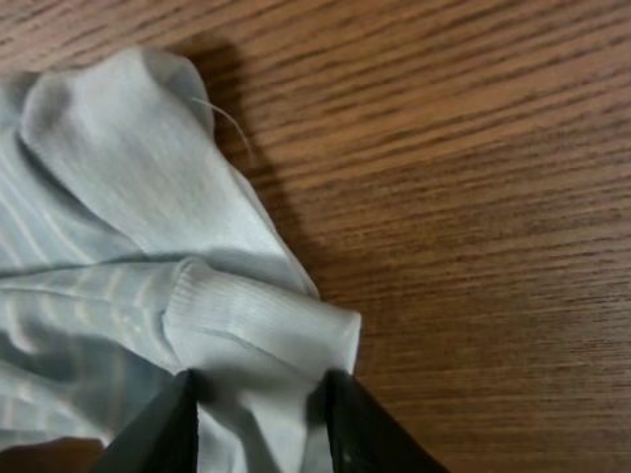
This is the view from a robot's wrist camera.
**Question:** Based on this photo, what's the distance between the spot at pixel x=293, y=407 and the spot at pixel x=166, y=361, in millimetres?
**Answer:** approx 32 millimetres

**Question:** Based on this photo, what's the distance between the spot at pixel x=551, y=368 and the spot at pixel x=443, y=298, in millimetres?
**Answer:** approx 29 millimetres

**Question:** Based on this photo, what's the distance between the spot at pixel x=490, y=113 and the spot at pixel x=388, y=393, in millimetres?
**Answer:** approx 69 millimetres

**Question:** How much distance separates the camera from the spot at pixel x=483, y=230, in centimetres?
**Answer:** That's 9.1 centimetres.

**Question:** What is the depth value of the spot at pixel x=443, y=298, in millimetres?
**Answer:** That's 98 millimetres.

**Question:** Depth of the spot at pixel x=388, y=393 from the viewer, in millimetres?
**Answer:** The depth is 109 millimetres.

